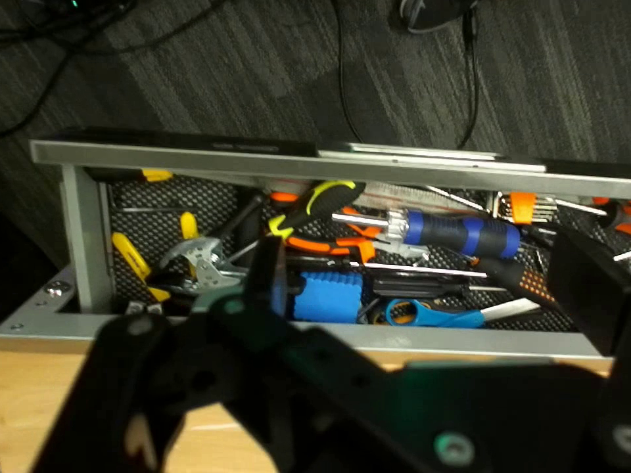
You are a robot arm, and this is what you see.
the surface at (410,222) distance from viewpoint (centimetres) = 49.7
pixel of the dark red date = not in this picture
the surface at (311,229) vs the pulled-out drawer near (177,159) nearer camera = pulled-out drawer near (177,159)
